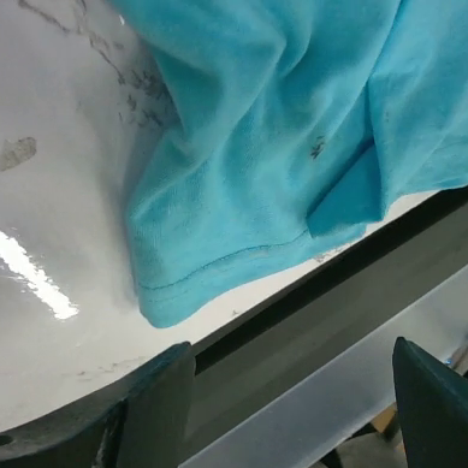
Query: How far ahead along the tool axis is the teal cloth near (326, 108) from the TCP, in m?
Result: Around 0.057 metres to go.
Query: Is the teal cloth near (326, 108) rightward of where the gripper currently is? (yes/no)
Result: yes
